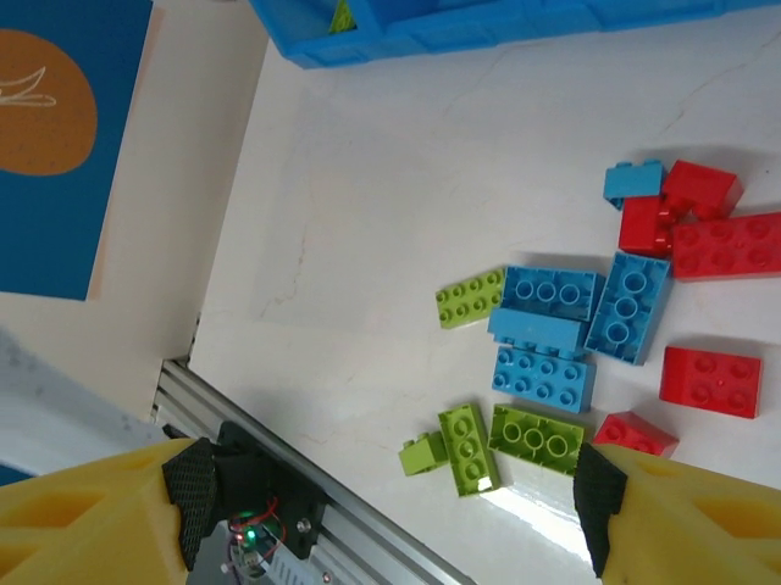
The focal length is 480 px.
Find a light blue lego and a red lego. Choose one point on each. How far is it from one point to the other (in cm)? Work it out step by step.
Light blue lego: pixel (638, 285), depth ≈ 28.8 cm
Red lego: pixel (720, 383), depth ≈ 25.1 cm
Difference across the image ≈ 5.8 cm
Depth difference = 28.8 − 25.1 = 3.7 cm
Straight-line distance = √(difference across the image² + depth difference²) = √(5.8² + 3.7²) = 6.9 cm
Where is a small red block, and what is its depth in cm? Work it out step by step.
Position in the image: (705, 191)
Edges: (695, 214), (709, 167)
Apparent span = √((709 − 695)² + (214 − 167)²) = 49 px
Actual span ≈ 2.6 cm
Depth = focal length × actual span ÷ apparent span = 480 × 2.6 ÷ 49 = 25.5 cm
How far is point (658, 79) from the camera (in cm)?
31.2
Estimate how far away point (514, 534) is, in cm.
33.5
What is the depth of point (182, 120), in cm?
69.0
